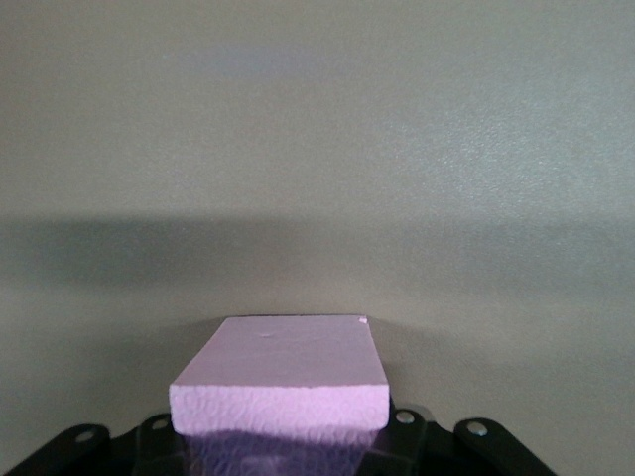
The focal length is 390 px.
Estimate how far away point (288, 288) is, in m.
0.165
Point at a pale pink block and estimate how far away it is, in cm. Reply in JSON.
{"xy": [303, 377], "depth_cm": 10.9}
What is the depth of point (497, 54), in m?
0.152
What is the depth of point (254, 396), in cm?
10.4
